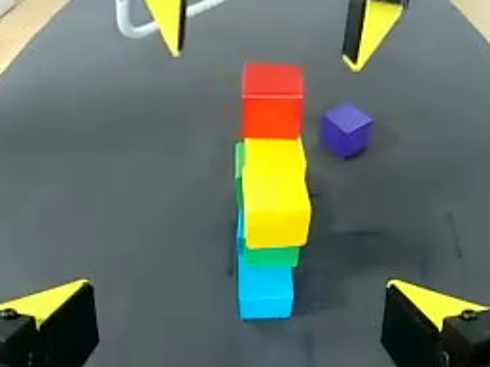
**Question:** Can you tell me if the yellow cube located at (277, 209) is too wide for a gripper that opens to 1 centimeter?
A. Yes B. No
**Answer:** A

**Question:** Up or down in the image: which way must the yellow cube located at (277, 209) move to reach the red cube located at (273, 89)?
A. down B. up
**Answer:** B

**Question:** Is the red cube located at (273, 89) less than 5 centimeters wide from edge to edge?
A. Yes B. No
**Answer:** A

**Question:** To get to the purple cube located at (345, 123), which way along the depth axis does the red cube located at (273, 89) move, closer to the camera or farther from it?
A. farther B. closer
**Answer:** A

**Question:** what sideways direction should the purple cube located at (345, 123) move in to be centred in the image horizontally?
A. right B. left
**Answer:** B

